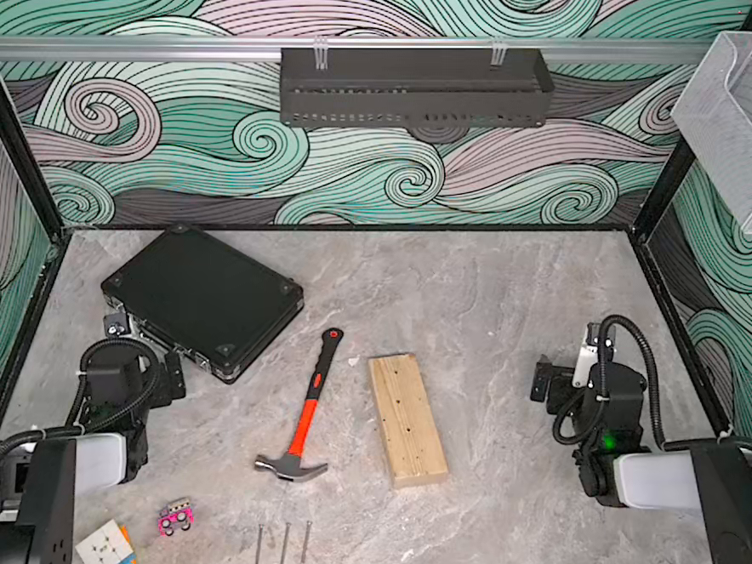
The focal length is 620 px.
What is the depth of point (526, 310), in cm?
110.9
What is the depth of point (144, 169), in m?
1.163
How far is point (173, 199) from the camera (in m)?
1.234
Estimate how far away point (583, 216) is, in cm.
127.3
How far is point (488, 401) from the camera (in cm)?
98.8
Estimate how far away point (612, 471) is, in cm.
69.0
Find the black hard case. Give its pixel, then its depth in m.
(188, 287), 1.059 m
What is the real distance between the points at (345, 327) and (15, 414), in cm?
55.0
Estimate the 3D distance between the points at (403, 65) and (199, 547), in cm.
77.0
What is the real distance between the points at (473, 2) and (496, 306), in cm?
51.1
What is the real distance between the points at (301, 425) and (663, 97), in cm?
82.2
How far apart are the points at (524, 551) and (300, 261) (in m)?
0.622
